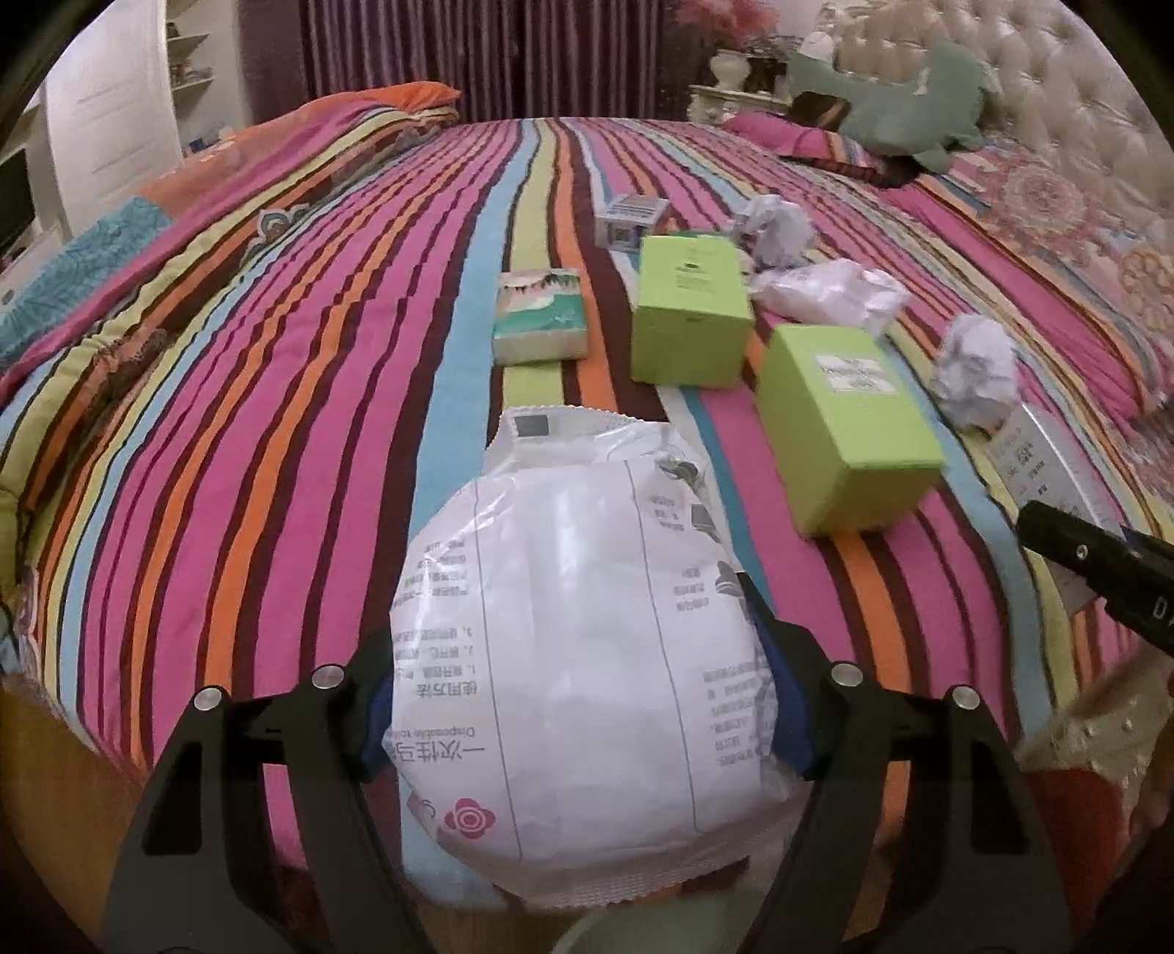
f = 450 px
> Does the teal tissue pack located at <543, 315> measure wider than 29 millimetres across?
Yes
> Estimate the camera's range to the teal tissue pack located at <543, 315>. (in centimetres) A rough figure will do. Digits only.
23
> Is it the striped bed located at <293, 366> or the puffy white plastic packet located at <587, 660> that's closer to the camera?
puffy white plastic packet
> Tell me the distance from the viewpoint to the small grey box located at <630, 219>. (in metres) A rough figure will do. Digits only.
0.30
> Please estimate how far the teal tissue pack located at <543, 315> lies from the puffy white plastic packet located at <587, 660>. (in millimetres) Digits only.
190
